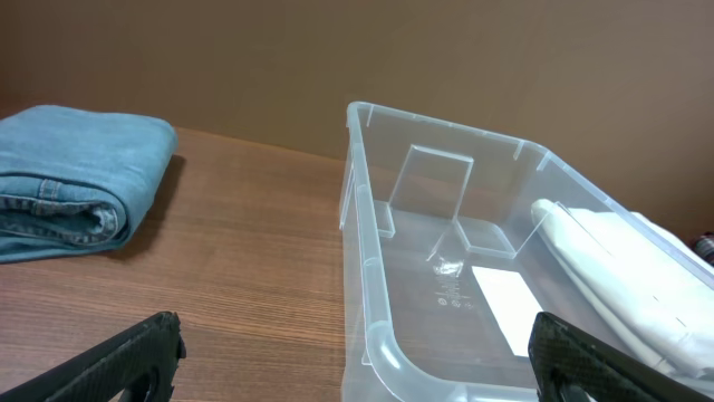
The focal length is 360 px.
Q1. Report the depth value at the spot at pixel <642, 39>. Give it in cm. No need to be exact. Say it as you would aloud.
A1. Fifty-three centimetres.

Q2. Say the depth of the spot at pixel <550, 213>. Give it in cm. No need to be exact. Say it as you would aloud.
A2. Forty-one centimetres.

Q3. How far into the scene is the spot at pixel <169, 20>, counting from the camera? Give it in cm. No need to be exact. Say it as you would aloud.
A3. Forty-nine centimetres.

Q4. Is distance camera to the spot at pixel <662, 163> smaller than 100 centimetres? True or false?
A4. True.

